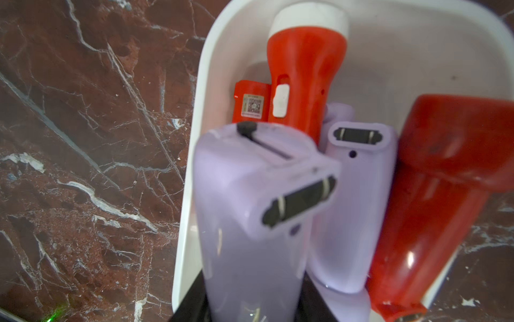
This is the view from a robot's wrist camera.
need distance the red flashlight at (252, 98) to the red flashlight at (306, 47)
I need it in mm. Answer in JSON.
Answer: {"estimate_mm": 47}
